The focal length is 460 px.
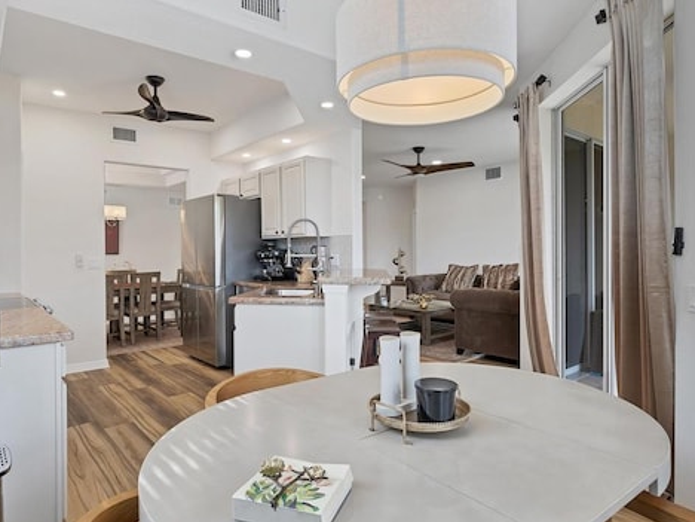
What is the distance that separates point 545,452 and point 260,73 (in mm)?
3255

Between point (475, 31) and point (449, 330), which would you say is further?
point (449, 330)

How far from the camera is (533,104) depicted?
3989 millimetres

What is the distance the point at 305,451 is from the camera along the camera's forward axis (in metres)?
1.06

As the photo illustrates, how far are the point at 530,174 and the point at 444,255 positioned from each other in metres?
5.11

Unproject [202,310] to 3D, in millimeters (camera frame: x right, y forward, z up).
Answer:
(-1593, 5019, -543)

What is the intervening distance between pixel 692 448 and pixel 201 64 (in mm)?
3915

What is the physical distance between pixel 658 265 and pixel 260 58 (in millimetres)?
2699

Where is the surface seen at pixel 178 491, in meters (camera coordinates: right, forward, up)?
(-0.32, 0.86, -0.44)

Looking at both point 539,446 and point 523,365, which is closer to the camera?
point 539,446

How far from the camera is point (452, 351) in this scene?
5.60 meters

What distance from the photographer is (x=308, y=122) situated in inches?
178

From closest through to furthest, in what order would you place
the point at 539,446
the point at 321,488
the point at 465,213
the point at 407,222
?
the point at 321,488, the point at 539,446, the point at 465,213, the point at 407,222

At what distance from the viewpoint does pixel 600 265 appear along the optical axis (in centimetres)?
350

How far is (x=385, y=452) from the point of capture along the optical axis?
3.45 feet

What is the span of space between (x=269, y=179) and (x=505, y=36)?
427cm

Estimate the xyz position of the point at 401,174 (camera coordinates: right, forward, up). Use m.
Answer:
(1.00, 8.77, 1.59)

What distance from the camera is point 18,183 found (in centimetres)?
362

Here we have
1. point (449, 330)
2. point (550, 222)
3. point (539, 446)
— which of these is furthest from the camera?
point (449, 330)

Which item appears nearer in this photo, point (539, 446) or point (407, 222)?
point (539, 446)

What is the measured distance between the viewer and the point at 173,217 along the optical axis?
9.07 meters

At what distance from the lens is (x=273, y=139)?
16.6 feet

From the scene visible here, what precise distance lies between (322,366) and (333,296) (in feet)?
1.82
